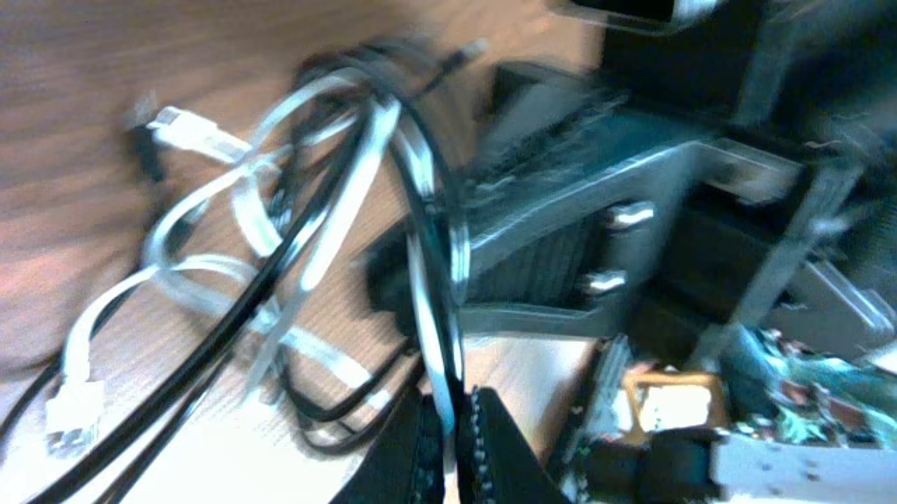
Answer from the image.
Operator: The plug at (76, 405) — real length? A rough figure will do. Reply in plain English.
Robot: It measures roughly 30 mm.
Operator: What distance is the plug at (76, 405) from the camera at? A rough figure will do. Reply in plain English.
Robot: Depth: 192 mm.
